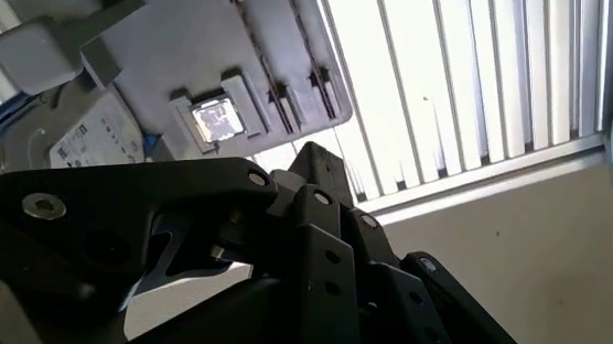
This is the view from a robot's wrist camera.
Tell me how far into the scene the white printed label at x=107, y=137 sits, measured from the camera.

31.4 cm.

The processor chip at x=217, y=120 — how wide is it in reality?

The processor chip at x=217, y=120: about 3.5 cm.

